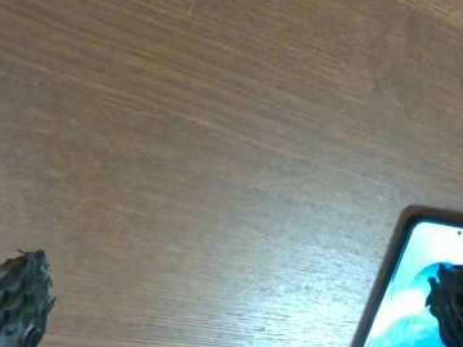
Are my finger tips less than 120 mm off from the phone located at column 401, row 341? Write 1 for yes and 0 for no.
0
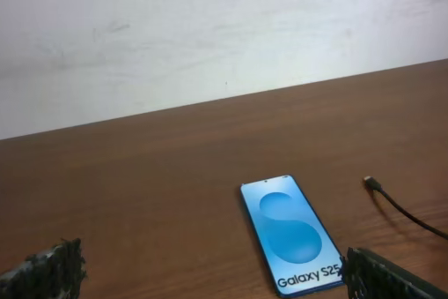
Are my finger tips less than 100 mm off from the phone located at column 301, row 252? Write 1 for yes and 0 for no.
0
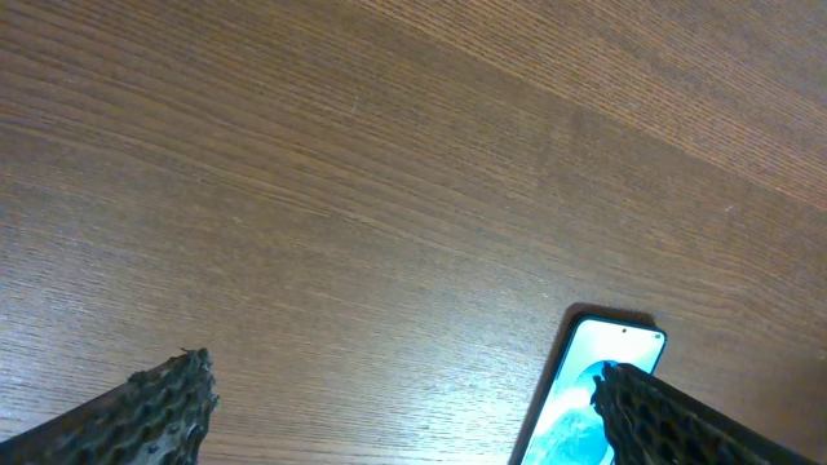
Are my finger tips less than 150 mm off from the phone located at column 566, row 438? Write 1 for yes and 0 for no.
0
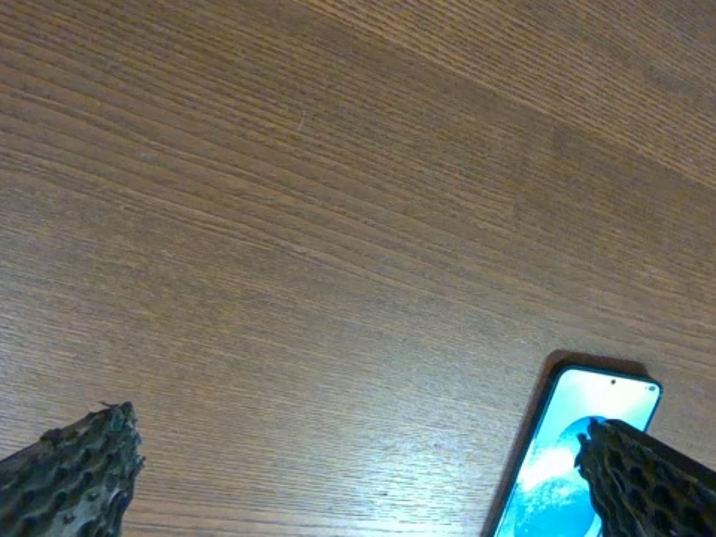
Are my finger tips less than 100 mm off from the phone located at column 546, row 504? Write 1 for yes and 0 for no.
0
